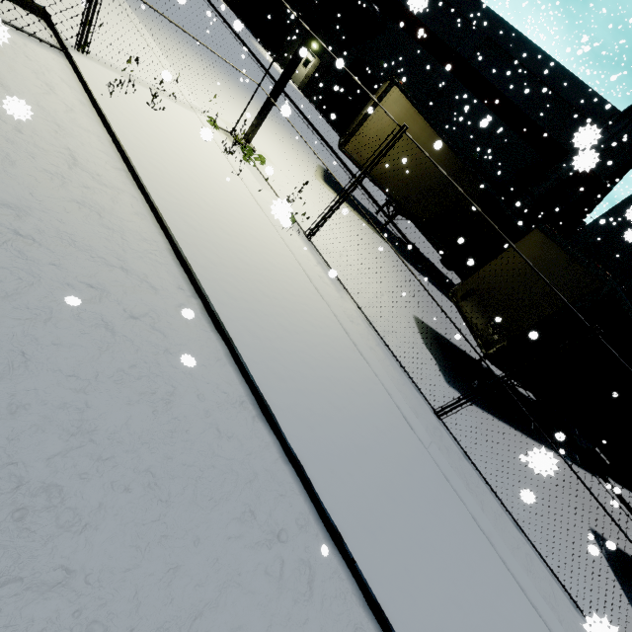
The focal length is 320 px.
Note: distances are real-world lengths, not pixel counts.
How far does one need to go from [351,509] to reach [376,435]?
1257 mm

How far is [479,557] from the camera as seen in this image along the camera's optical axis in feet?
14.2

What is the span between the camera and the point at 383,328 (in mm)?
7422

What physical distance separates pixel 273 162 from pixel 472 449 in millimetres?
9609

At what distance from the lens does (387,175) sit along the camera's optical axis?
12.2m

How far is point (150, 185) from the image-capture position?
15.0 ft

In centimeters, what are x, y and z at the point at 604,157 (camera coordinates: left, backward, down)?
(-1538, -1683, -844)

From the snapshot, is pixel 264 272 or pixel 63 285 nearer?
pixel 63 285

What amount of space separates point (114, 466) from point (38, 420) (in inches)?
24.3

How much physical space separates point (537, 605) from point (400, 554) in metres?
2.87

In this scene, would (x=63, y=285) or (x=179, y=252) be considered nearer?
(x=63, y=285)

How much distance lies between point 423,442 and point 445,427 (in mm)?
1499

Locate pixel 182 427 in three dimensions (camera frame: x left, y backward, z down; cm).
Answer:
(123, -290, 102)

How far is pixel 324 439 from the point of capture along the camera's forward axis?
376 centimetres

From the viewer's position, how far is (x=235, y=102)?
11.5 m

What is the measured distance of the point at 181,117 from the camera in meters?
6.78

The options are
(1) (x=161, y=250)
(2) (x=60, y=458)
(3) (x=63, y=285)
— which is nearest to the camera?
(2) (x=60, y=458)

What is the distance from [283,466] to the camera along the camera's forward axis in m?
3.34

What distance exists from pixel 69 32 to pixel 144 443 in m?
7.71

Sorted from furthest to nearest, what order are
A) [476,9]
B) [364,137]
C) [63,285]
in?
[476,9]
[364,137]
[63,285]

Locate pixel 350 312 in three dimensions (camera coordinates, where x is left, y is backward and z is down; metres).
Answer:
(-0.73, -6.74, -0.07)

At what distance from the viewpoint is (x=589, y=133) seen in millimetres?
2184

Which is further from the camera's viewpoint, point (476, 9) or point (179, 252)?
point (476, 9)
